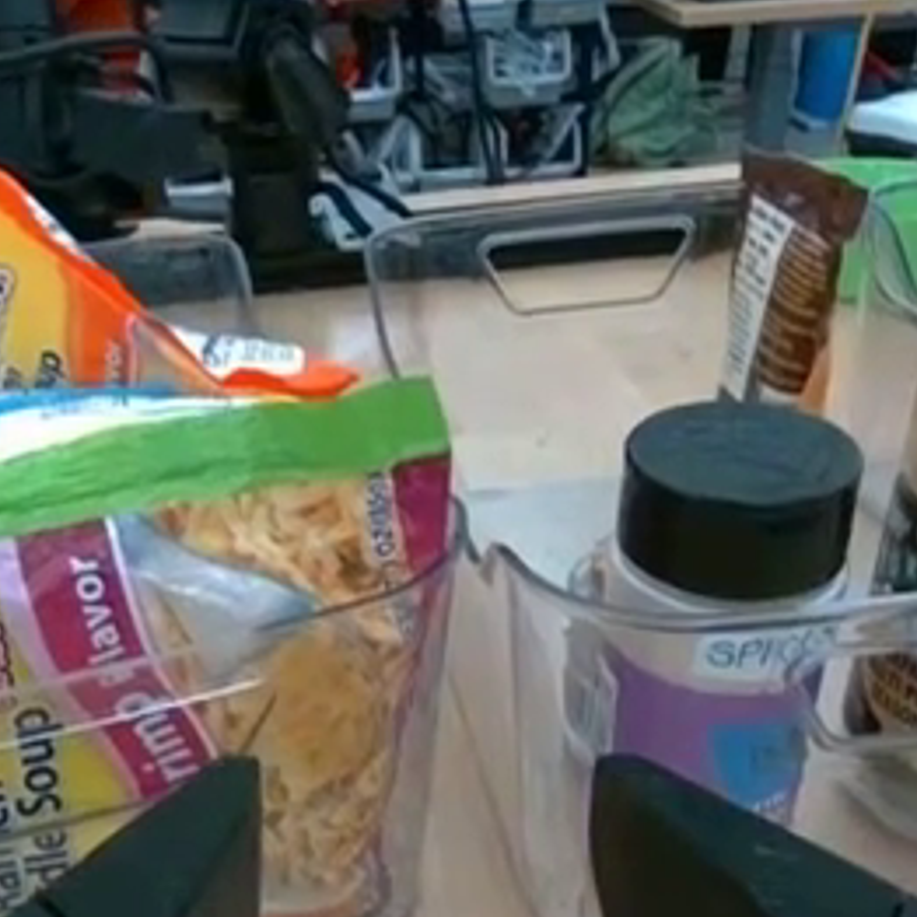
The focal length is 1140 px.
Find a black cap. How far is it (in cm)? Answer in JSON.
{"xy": [740, 488], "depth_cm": 21.0}
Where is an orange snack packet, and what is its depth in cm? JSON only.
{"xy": [71, 334], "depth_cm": 30.1}
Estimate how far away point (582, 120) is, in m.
2.183
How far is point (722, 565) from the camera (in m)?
0.214
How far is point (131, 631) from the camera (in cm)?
19.1
